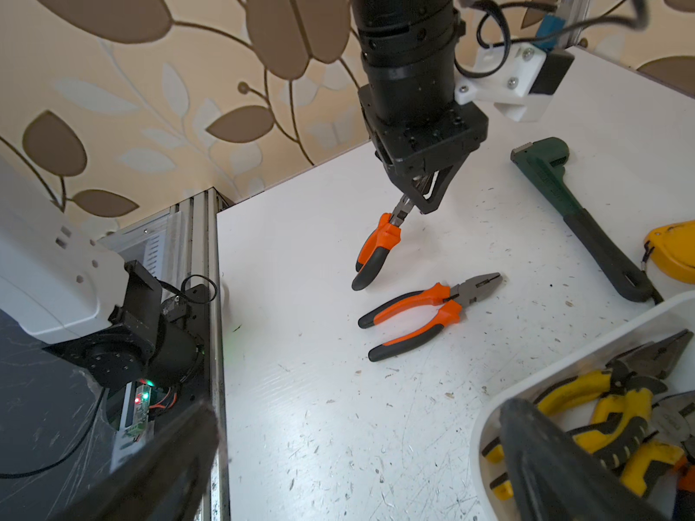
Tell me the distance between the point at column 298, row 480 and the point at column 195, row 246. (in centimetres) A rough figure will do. roughly 37 cm
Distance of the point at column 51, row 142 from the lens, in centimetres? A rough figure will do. roughly 46 cm
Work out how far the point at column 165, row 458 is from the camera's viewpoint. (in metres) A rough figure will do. roughly 0.08 m
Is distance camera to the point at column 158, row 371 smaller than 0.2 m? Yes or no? no
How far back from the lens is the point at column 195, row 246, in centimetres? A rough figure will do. roughly 50 cm
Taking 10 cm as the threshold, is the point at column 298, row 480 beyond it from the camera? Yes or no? yes
